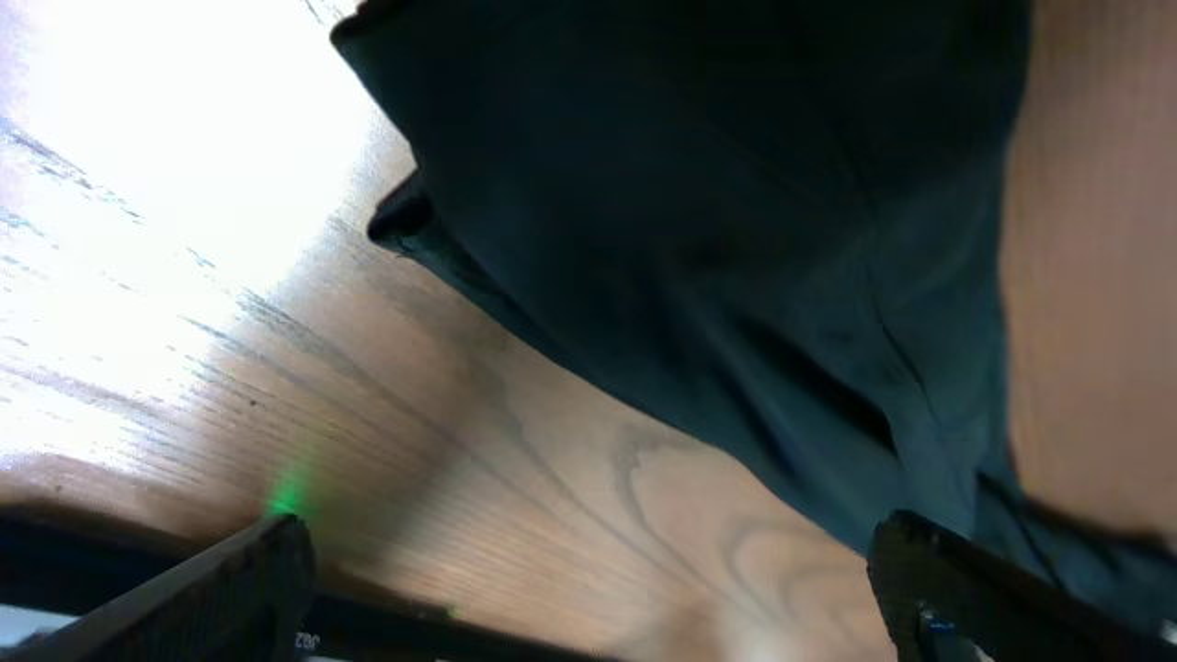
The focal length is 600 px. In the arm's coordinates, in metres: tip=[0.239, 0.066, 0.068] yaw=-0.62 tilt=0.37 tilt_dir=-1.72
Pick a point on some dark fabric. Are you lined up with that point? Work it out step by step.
Dark fabric: at (705, 186)
Where the gripper would land: (540, 274)
Error right in the image ≈ 0.036 m
Error up in the image ≈ 0.023 m
Image right, in the arm's axes = (cos(yaw), sin(yaw)) = (cos(-0.62), sin(-0.62)) = (0.814, -0.581)
Image up, in the arm's axes = (-sin(yaw), cos(yaw)) = (0.581, 0.814)
Move = error right × image right + error up × image up = 0.036 × (0.814, -0.581) + 0.023 × (0.581, 0.814) = (0.043, -0.002) m
New position = tip + move = (0.239, 0.066) + (0.043, -0.002) = (0.282, 0.064) m
Distance to move = √(0.043² + (-0.002)²) = 0.043 m
Lined up (within 0.02 m)? 0.043 ≥ 0.02, so no
